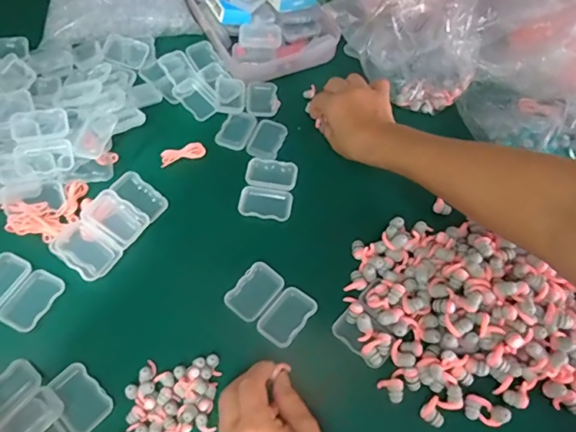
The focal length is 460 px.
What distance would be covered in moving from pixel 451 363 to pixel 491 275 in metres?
0.094

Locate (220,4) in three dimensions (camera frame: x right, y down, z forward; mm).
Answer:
(-89, -279, 610)

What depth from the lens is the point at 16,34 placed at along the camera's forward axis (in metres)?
0.598

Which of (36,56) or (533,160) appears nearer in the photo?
(533,160)

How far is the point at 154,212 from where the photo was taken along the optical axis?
49.8 centimetres

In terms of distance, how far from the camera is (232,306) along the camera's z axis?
442 mm

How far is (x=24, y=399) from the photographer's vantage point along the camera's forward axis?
38.6cm

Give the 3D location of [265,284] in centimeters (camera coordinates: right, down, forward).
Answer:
(-2.3, 6.8, 45.8)

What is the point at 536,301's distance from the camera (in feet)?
1.399

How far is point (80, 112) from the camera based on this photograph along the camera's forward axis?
53.3 centimetres

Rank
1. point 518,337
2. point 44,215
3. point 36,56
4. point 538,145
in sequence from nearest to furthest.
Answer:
point 518,337
point 44,215
point 538,145
point 36,56

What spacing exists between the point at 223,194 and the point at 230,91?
14.8 centimetres

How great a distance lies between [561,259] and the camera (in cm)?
32.1

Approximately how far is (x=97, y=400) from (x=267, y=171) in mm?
287

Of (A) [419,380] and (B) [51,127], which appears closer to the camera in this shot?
(A) [419,380]

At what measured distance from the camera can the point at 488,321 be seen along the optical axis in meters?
0.421

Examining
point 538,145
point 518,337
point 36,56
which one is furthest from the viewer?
point 36,56

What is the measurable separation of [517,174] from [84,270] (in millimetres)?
388

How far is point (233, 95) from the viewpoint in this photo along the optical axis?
58.1cm

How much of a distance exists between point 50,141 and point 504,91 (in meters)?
0.565

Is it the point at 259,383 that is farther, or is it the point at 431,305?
the point at 431,305

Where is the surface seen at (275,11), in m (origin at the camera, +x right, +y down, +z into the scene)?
(-0.017, -0.279, 0.629)
